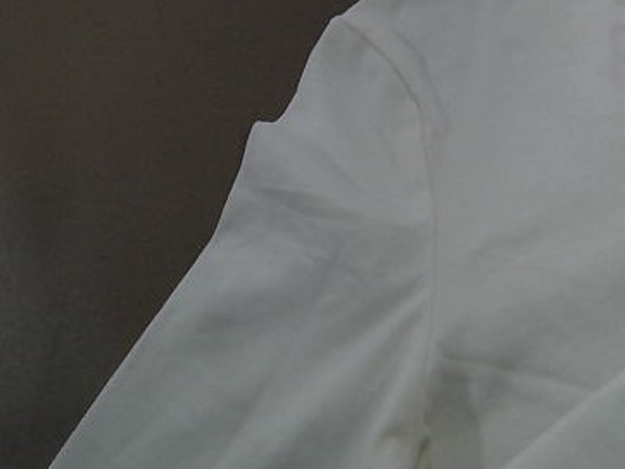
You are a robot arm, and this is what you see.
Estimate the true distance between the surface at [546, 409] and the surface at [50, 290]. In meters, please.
Roughly 0.228 m

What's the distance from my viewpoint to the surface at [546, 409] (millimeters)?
Roughly 278 mm

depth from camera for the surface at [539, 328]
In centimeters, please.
Roughly 28.9 cm

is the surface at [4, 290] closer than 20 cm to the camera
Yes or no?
No

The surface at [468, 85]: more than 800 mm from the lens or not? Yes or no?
No

